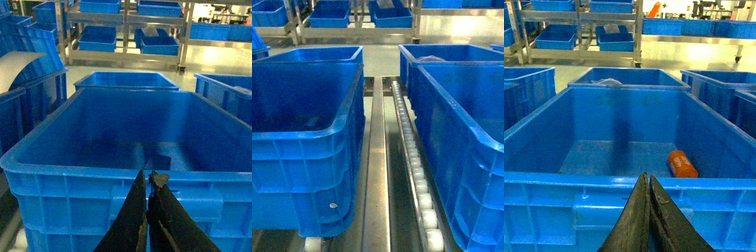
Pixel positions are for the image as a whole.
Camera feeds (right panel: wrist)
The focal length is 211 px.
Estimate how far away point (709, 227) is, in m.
0.20
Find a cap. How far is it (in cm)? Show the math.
Location: (681, 164)
Opposite edges: (672, 173), (689, 160)
Apparent span = sqrt((689 - 672)**2 + (173 - 160)**2) = 21 px
Actual span ~ 4.5 cm
Distance from the camera = focal length * actual span / apparent span = 211 * 4.5 / 21 = 45.2 cm
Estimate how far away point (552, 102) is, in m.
0.42
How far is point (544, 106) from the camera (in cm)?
38.2
